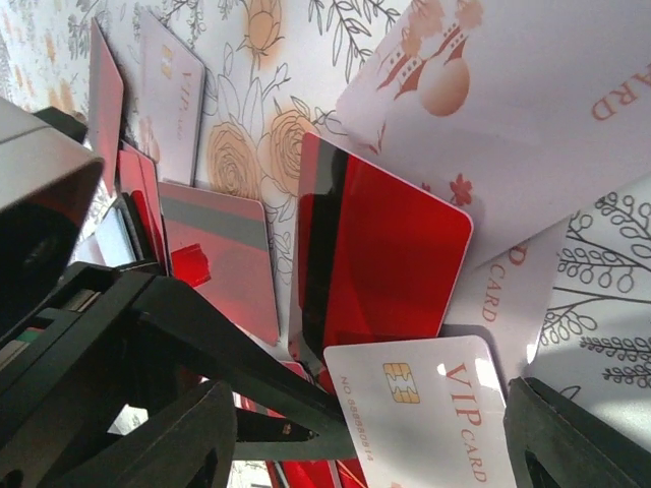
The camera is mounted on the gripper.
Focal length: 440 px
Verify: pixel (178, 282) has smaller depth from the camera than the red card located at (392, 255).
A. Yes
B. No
B
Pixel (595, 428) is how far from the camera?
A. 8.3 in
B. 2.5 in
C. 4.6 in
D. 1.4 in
B
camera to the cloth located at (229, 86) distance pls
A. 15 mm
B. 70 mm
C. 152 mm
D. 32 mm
C
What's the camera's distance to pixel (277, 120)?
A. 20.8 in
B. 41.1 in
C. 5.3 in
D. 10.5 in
C
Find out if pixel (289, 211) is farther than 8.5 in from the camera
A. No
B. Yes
A
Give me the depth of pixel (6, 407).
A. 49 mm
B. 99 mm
B
